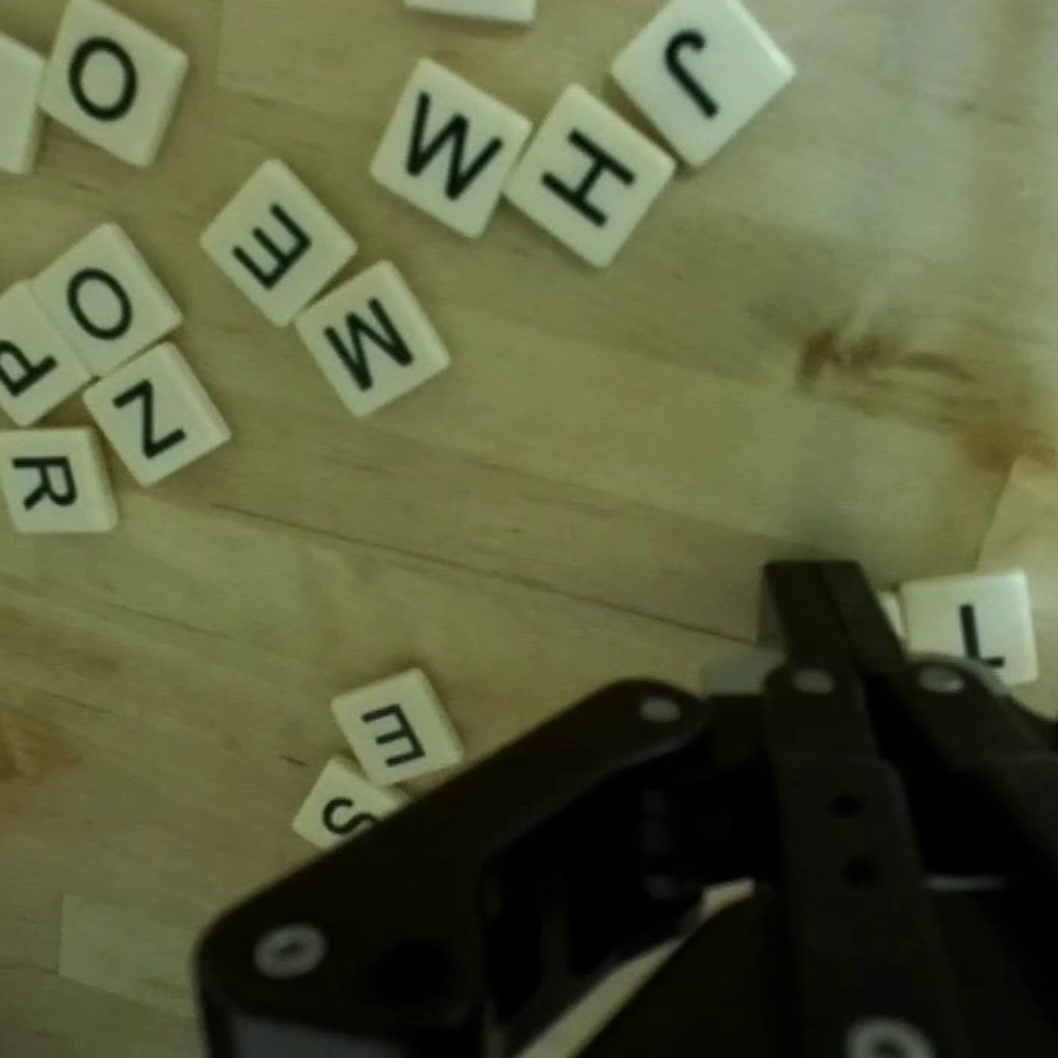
Looking through the camera, the tile at pixel (590, 177) is about 15.6 cm away.
Width-wise, the tile at pixel (590, 177) comes in at 1.9 cm.
